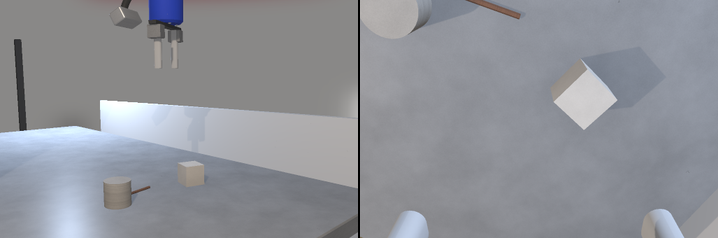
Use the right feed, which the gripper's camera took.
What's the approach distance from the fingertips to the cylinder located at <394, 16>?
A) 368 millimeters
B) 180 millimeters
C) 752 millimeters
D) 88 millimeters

B)

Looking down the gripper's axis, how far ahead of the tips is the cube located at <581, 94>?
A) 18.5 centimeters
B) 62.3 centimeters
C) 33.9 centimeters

A)

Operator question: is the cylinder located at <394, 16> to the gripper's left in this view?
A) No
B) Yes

B)

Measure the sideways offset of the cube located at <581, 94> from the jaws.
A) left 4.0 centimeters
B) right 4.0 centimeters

B)

